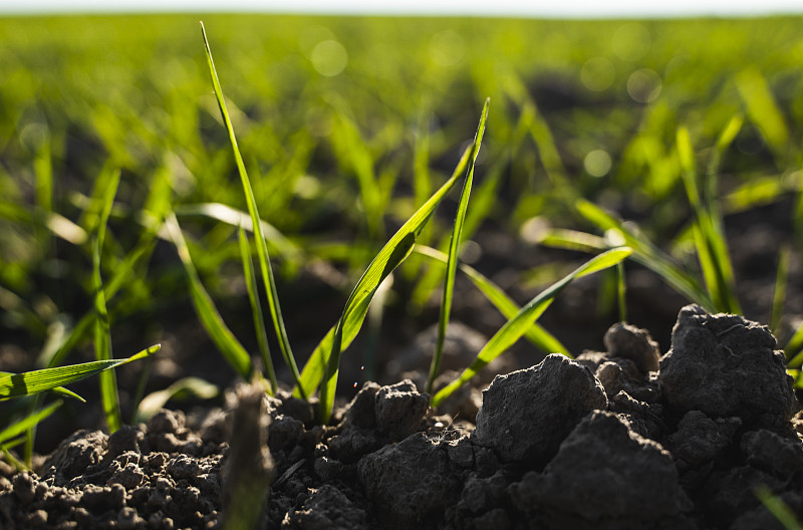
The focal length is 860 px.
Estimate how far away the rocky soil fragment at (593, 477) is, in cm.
25.0
